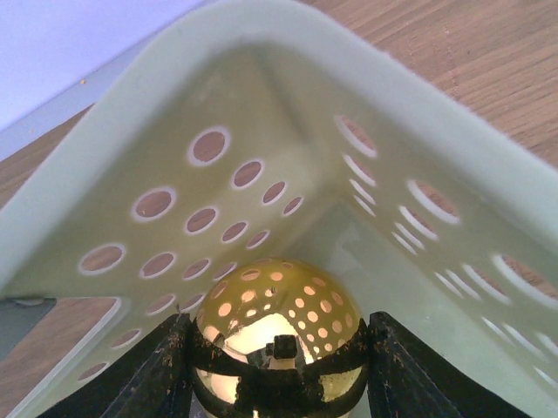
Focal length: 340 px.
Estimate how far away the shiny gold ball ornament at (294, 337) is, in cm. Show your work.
Physical span ≈ 3.9 cm
Endpoints: (192, 338), (365, 337)
Apparent span = √((365 − 192)² + (338 − 337)²) = 173 px
Distance = focal length × physical span ÷ apparent span = 340 × 3.9 ÷ 173 = 7.7 cm
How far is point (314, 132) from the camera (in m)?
0.07
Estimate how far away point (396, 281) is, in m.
0.11
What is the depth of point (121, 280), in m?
0.07
